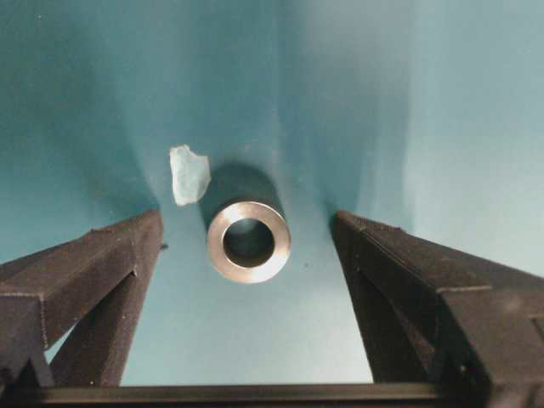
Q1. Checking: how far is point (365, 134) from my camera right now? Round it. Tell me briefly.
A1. Close to 16cm.

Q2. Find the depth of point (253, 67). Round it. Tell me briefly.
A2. 16cm from the camera.

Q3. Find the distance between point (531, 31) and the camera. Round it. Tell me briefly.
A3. Approximately 16cm.

